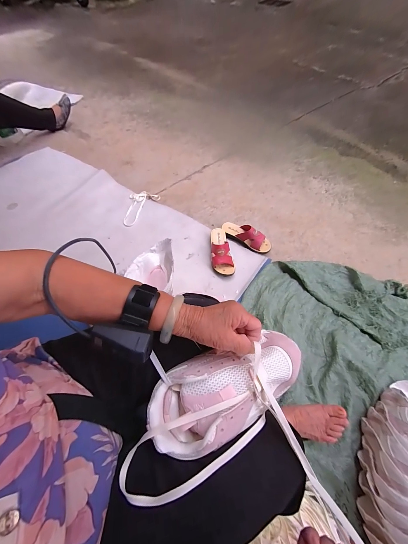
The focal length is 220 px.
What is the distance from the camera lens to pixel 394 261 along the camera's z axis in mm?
934

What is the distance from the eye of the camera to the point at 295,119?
1.63m

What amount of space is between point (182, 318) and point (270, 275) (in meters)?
0.67

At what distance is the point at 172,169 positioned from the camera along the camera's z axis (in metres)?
1.28

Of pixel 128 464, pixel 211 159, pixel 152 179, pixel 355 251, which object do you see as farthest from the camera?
pixel 211 159

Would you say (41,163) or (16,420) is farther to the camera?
(41,163)

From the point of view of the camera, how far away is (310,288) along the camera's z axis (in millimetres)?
838

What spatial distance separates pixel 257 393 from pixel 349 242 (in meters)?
0.94

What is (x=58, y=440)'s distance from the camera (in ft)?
0.73

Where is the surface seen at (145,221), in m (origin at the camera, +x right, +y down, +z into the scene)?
(-0.280, -0.244, 1.066)

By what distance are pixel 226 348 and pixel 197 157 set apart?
1344mm

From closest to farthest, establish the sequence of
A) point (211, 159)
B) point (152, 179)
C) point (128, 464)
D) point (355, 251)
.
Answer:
point (128, 464)
point (355, 251)
point (152, 179)
point (211, 159)

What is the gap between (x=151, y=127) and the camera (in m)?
1.53

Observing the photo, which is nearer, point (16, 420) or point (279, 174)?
point (16, 420)

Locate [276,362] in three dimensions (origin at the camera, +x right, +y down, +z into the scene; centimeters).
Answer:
(10.1, 12.6, 30.9)

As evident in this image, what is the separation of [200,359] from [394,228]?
117.4 cm

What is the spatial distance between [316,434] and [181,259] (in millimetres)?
713

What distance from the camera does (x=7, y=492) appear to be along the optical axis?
0.16m

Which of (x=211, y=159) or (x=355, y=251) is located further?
(x=211, y=159)

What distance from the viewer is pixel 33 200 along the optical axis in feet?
3.94

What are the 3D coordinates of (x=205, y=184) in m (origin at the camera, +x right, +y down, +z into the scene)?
(0.006, -0.477, 1.210)

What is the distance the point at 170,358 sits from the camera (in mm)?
333

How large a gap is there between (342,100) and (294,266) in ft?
5.71
